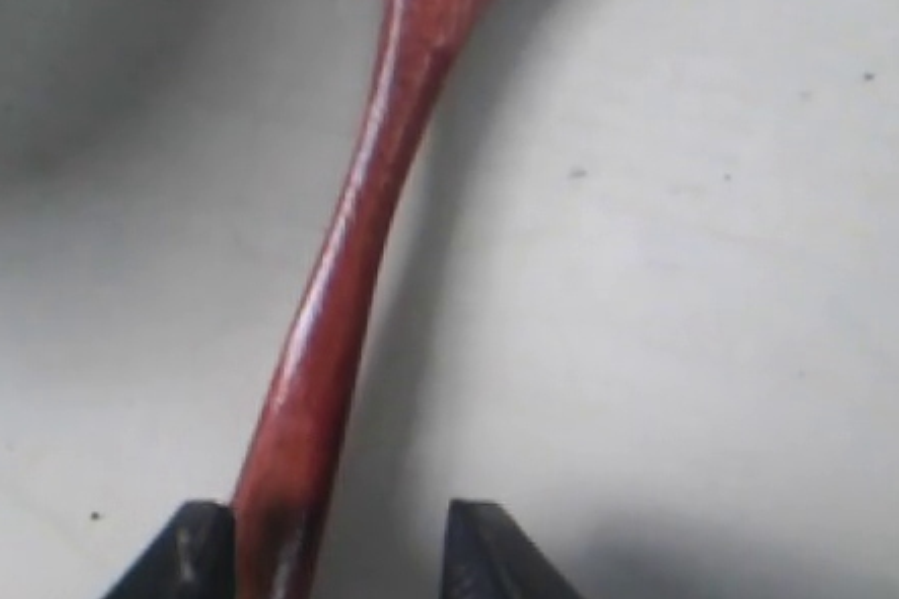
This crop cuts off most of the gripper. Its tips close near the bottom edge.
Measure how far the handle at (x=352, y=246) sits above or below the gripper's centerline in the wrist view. Up by 0.035 m.
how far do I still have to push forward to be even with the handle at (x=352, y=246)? 0.019 m.
